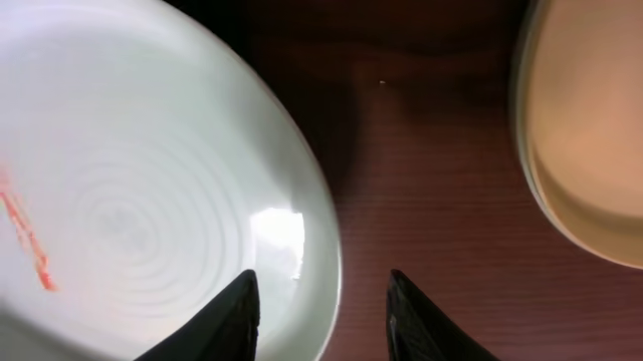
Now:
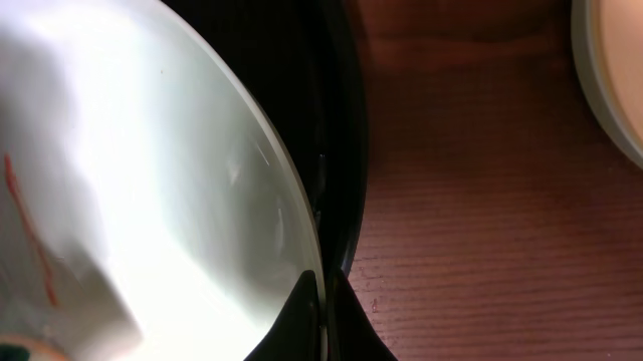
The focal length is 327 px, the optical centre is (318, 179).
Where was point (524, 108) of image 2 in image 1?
[448, 131]
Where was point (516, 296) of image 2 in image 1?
hidden
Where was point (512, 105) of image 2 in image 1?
[436, 127]
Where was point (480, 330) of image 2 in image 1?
[374, 318]
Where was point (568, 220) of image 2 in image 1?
[468, 237]
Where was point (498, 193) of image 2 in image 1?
[407, 210]
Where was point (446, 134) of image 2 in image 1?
[362, 152]
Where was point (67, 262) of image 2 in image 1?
out of view
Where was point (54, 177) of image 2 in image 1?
out of view
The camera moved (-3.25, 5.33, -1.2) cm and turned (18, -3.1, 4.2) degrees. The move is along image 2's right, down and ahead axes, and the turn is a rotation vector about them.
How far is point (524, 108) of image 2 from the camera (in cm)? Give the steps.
Match in image 1: (448, 131)
Lens distortion: small
With the camera's turn undone = (448, 131) rotated by (-18, 3.1, -4.2) degrees = (469, 224)
Shift in y = 224 − 108 = 116 px
Pixels from centre = 224 − 179 = 45 px
Depth = (focal length × move down − pixels from centre × move ahead) ÷ shift = (327 × 5.33 − 45 × (-1.2)) ÷ 116 = (1742.91 − (-54)) ÷ 116 = 1796.91 ÷ 116 = 15.5 cm
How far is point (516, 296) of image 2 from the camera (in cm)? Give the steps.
Match in image 1: hidden, so can't triangulate
Depth by eye ≈ 16.0 cm
